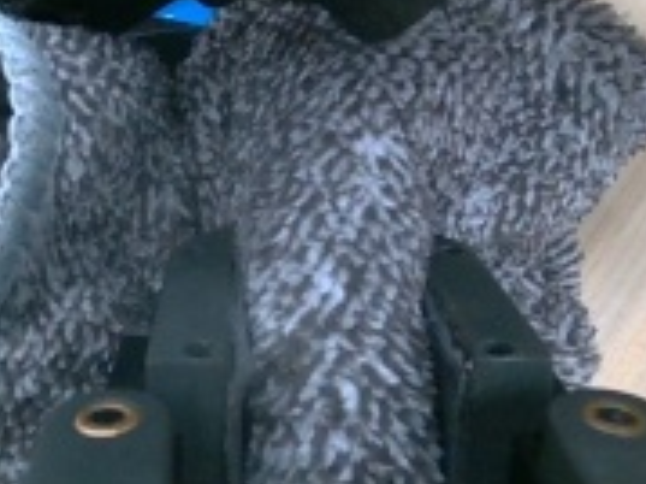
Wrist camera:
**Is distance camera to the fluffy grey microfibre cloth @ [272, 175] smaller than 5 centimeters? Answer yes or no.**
no

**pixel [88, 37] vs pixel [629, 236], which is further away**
pixel [629, 236]

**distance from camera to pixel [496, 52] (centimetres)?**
8.7 centimeters

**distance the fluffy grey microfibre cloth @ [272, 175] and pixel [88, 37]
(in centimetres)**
2.5 centimeters

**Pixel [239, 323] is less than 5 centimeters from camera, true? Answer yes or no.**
no

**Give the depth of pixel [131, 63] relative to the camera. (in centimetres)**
8.2 centimeters

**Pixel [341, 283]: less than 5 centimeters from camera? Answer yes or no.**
no

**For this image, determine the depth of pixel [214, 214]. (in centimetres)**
8.9 centimeters

